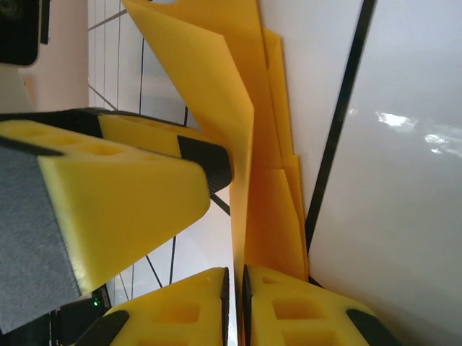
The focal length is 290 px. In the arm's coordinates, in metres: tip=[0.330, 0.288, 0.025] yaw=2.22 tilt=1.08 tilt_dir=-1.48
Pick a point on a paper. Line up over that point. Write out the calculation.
Paper: pixel (209, 72)
Going straight down, the gripper lands at: (237, 281)
Error right in the image ≈ -0.012 m
Error up in the image ≈ 0.073 m
Image right, in the arm's axes = (cos(yaw), sin(yaw)) = (cos(2.22), sin(2.22)) = (-0.605, 0.797)
Image up, in the arm's axes = (-sin(yaw), cos(yaw)) = (-0.797, -0.605)
Move = error right × image right + error up × image up = -0.012 × (-0.605, 0.797) + 0.073 × (-0.797, -0.605) = (-0.051, -0.054) m
Target = tip + move = (0.330, 0.288) + (-0.051, -0.054) = (0.279, 0.234) m
Distance to move = √((-0.051)² + (-0.054)²) = 0.074 m
Lined up to begin with (within 0.02 m)? 0.074 ≥ 0.02, so no
